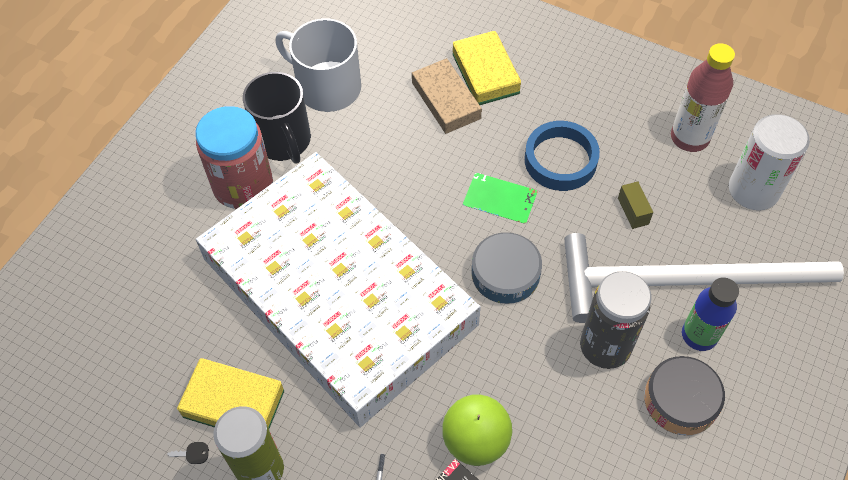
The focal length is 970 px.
### What distance is the hammer located at x=684, y=274 from the camera at, in mm?
1166 millimetres

### Which is more close to camera, the bottle located at x=711, y=315 or pixel x=156, y=134?
the bottle located at x=711, y=315

### Looking at this photo, what's the depth of pixel x=449, y=326, in mm?
1104 millimetres

### What's the camera depth reading for pixel x=388, y=385, in mm?
1070 millimetres

### Looking at this photo, what's the depth of pixel x=302, y=329, in mm?
1104 millimetres

### Report the depth value at pixel x=333, y=476. In mm, please.
1071 millimetres

### Using depth, how far is the bottle located at x=711, y=315 from the hammer located at x=684, y=274, in mm?
105 millimetres

### Find the depth of pixel x=441, y=357. In mm, please.
1140 millimetres

